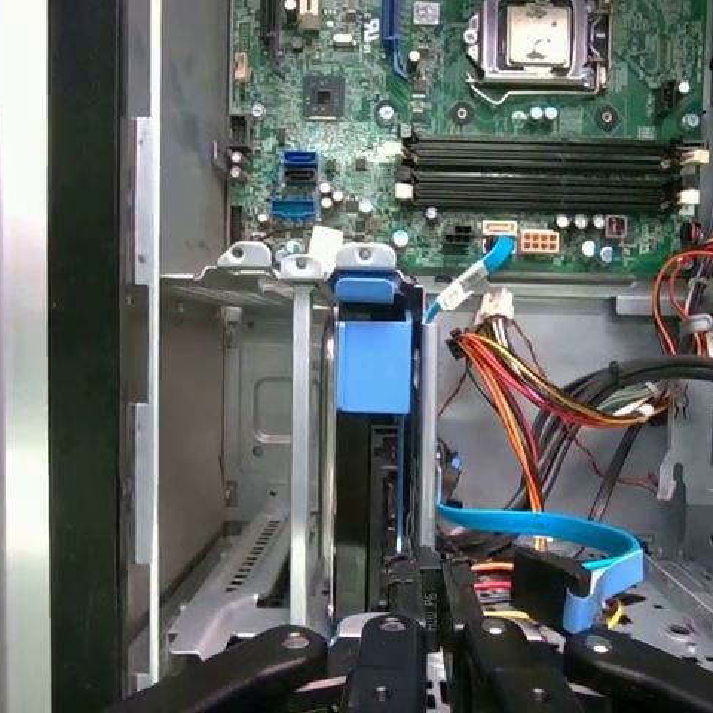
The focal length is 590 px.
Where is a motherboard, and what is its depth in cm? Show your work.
Location: (425, 127)
Endpoints: (228, 138), (700, 138)
Size in the image = 700 − 228 = 472 px
Real size ≈ 24.8 cm
Depth = focal length × real size ÷ size in the image = 590 × 24.8 ÷ 472 = 31.0 cm
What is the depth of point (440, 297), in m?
0.262
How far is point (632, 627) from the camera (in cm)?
24.0
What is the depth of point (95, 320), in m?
0.155
